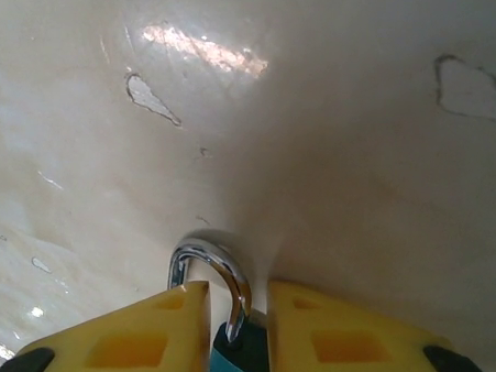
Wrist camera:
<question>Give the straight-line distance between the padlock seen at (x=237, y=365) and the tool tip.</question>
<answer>Around 0.013 m</answer>
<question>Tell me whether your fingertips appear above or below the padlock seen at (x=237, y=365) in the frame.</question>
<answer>Above</answer>
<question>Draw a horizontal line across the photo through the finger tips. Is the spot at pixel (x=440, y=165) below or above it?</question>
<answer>Above</answer>
